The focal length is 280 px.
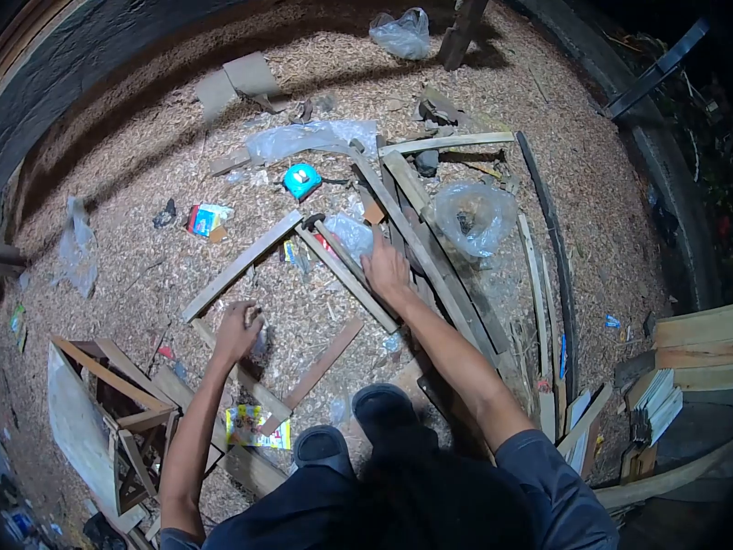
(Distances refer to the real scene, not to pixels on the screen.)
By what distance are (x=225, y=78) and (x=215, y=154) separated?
232 mm

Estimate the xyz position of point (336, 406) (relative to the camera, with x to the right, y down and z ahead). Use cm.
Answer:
(-6.3, 28.5, 56.3)

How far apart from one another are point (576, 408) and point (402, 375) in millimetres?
536

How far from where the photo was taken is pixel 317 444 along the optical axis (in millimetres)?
499

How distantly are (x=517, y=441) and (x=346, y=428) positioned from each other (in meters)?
0.41

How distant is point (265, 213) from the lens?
611mm

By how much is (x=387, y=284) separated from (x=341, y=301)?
0.484 feet

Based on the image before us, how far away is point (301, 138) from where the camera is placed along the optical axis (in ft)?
2.08

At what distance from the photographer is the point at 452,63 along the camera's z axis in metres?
0.66

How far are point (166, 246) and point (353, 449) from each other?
64.6 centimetres

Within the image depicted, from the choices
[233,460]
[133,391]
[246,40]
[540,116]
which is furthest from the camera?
[540,116]

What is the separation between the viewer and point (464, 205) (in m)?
0.66

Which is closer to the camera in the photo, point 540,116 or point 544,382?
point 544,382

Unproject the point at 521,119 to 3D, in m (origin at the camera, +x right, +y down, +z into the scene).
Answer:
(0.517, -0.509, 0.724)

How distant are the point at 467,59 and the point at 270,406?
118.4 cm

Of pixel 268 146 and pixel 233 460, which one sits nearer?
pixel 233 460

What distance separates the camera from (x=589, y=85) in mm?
957

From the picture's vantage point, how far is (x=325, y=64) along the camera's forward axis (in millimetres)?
633

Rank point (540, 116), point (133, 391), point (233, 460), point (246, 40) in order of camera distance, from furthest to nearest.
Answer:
point (540, 116)
point (246, 40)
point (233, 460)
point (133, 391)

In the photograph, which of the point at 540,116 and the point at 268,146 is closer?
the point at 268,146

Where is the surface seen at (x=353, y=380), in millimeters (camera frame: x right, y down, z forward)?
(-26, 228, 580)

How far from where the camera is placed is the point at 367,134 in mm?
664

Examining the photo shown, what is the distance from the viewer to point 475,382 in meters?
0.33
